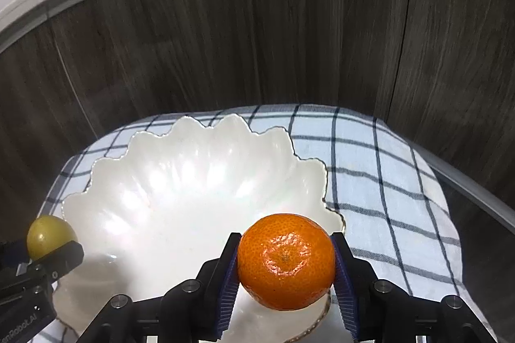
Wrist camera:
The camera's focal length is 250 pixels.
To pick up the orange, how wide is it across? Reply in plain English. The orange has a width of 3.9 centimeters.
Could you estimate how far the orange is from the camera? Reply in plain English. Measured from the camera, the orange is 9.0 centimeters away.
